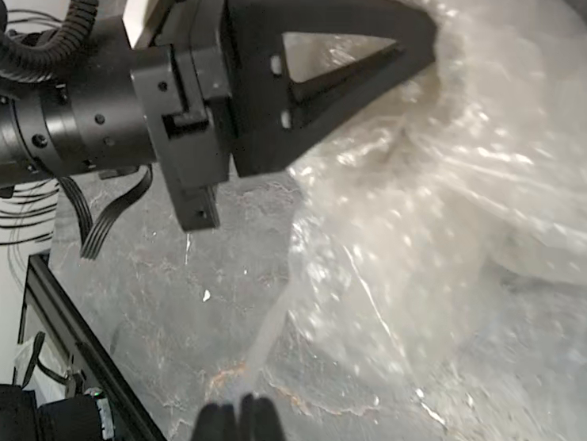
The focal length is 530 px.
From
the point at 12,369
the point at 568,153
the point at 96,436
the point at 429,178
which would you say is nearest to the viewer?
the point at 568,153

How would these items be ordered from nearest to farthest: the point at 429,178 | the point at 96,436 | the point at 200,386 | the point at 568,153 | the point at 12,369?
the point at 568,153 → the point at 429,178 → the point at 200,386 → the point at 96,436 → the point at 12,369

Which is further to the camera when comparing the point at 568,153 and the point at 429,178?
the point at 429,178

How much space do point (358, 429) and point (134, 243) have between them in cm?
29.7

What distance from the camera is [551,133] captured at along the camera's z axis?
6.10 inches

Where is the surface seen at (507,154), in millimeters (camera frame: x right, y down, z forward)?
(61, -19, 162)

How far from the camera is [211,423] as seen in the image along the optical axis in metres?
0.091

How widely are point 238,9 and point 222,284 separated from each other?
28.5 centimetres

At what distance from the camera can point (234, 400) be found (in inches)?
16.56

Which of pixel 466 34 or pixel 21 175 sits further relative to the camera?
pixel 21 175

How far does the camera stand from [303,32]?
0.577 ft

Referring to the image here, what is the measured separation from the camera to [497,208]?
0.169 m

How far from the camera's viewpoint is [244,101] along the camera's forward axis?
184mm

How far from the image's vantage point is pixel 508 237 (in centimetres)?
19.2

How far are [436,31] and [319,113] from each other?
0.047 meters

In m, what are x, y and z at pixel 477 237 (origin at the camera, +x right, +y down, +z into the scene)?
(0.060, 0.003, 0.188)

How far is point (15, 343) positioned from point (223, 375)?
52.9 centimetres

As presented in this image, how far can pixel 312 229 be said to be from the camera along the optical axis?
197 millimetres

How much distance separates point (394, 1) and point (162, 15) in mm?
80

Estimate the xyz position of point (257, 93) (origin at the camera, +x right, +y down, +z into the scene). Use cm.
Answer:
(-1.3, -4.2, 18.3)

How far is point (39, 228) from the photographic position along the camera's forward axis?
76.6cm

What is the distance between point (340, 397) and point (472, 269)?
17.3cm
